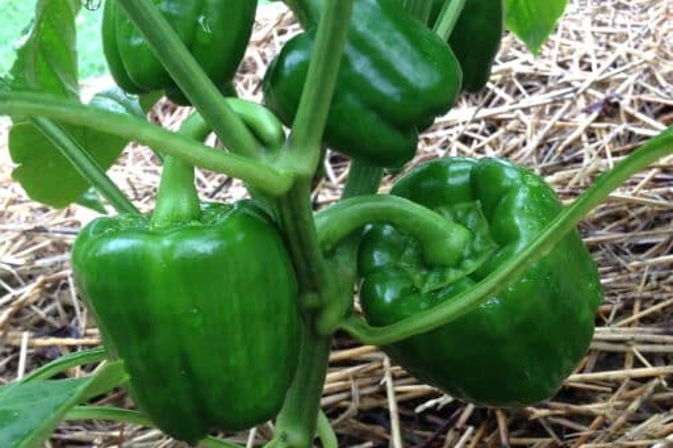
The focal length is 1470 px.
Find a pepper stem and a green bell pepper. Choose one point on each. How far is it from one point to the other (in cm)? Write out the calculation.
Pepper stem: at (175, 196), depth ≈ 54.8 cm
Green bell pepper: at (193, 310), depth ≈ 52.8 cm
Difference in the image plane ≈ 4.2 cm
Depth difference = 54.8 − 52.8 = 2.0 cm
Straight-line distance = √(difference in the image plane² + depth difference²) = √(4.2² + 2.0²) = 4.7 cm
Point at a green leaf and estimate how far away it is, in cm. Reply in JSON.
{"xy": [58, 78], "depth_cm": 73.9}
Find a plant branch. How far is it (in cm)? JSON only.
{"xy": [162, 38], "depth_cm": 49.0}
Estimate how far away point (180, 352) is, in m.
0.536
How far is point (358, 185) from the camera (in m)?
0.615
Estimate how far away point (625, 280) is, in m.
0.797
